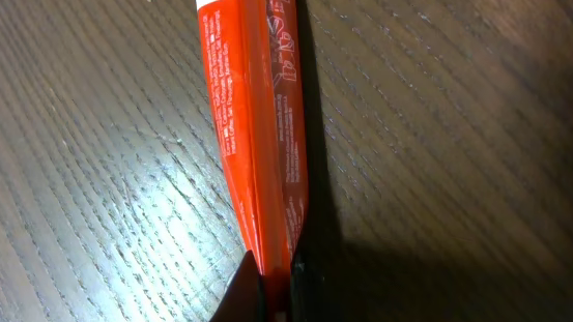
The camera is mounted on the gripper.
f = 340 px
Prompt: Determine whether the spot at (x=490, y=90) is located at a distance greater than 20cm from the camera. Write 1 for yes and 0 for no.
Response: 0

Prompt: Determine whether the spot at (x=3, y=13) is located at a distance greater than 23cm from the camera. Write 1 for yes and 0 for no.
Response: 0

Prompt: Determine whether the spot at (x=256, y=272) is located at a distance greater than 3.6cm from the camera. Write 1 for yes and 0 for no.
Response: 1

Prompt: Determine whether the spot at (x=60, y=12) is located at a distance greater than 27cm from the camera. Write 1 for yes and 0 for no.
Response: 0

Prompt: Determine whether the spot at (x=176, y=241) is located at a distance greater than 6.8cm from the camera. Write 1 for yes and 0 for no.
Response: 1

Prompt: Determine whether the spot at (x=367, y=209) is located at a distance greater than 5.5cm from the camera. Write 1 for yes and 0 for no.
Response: 1

